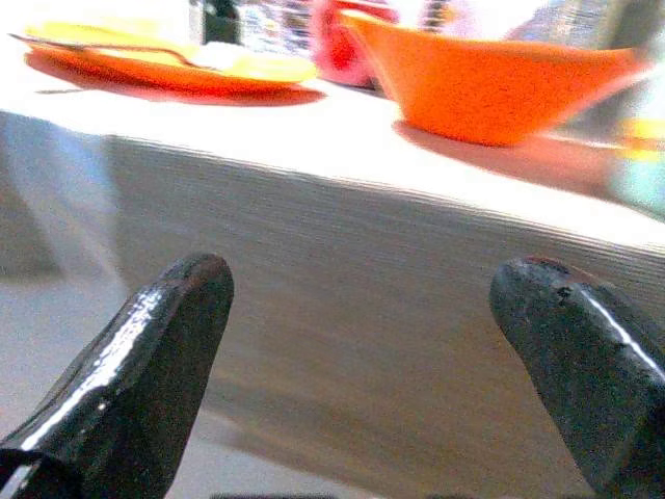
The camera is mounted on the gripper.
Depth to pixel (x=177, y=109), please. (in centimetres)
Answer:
About 21.5 centimetres.
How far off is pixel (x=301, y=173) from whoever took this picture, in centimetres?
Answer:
I'd say 15.1 centimetres.
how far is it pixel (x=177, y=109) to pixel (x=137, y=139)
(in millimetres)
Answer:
I get 53 millimetres.
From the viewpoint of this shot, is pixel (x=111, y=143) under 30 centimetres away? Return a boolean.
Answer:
true
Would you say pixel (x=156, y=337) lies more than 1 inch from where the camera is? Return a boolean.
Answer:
true
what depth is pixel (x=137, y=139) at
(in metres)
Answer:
Pixel (x=137, y=139) sits about 0.169 metres away.
